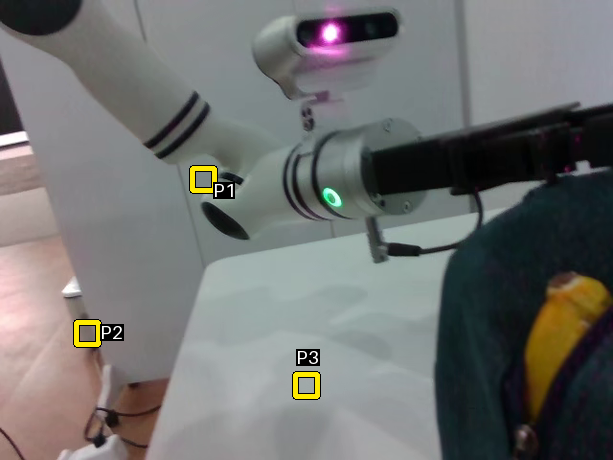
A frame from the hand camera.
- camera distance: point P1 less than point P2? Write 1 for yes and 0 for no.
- 1
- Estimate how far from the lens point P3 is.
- About 0.46 m.
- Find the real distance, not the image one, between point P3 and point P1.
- About 1.14 m.
